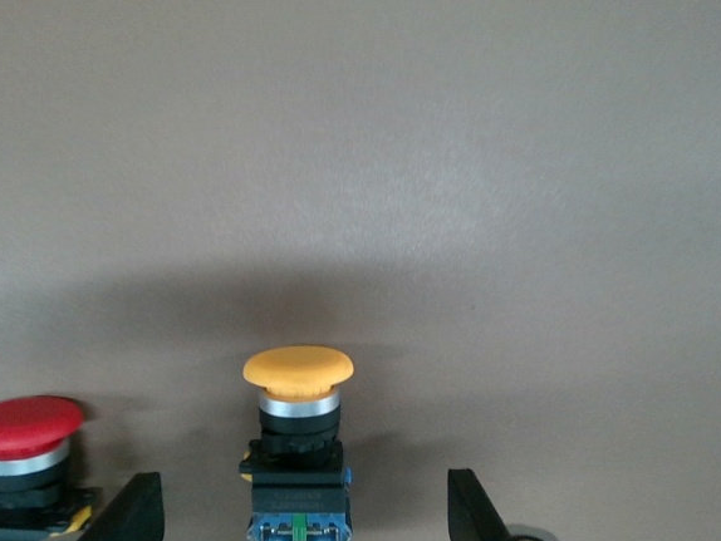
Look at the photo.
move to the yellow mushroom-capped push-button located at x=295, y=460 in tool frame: 0.004 m left, 0.001 m up, 0.012 m forward
